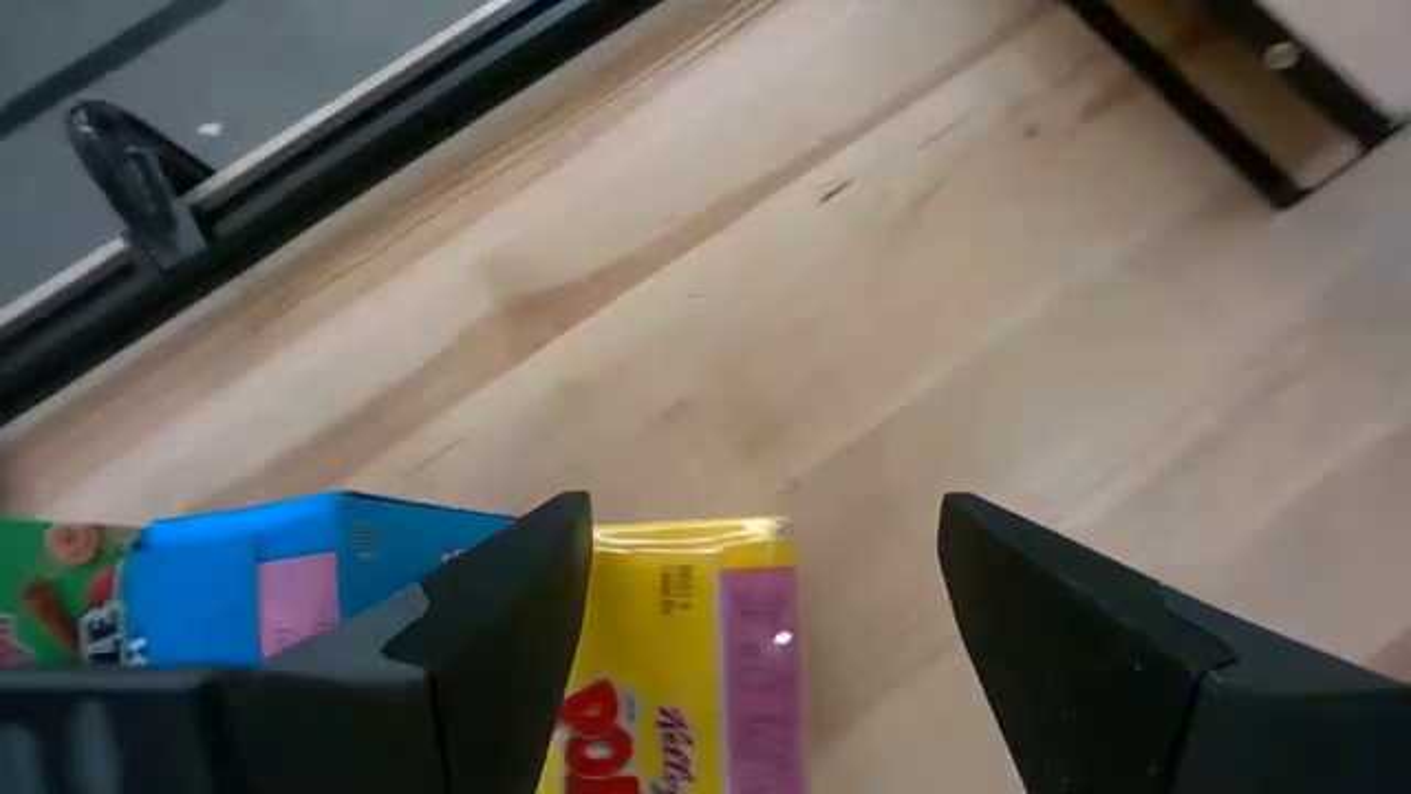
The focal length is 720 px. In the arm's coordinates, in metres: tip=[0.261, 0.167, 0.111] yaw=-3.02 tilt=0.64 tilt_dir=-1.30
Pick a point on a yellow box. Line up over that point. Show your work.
Yellow box: at (686, 653)
Where the gripper would land: (776, 531)
Error right in the picture ≈ -0.015 m
Error up in the picture ≈ -0.018 m
Picture right, in the arm's axes = (cos(yaw), sin(yaw)) = (cos(-3.02), sin(-3.02)) = (-0.993, -0.121)
Picture up, in the arm's axes = (-sin(yaw), cos(yaw)) = (0.121, -0.993)
Move = error right × picture right + error up × picture up = -0.015 × (-0.993, -0.121) + (-0.018) × (0.121, -0.993) = (0.013, 0.020) m
Goal = tip + move = (0.261, 0.167) + (0.013, 0.020) = (0.274, 0.187) m
Length of the move = √(0.013² + 0.020²) = 0.024 m
Already lined up (within 0.02 m)? 0.024 ≥ 0.02, so no
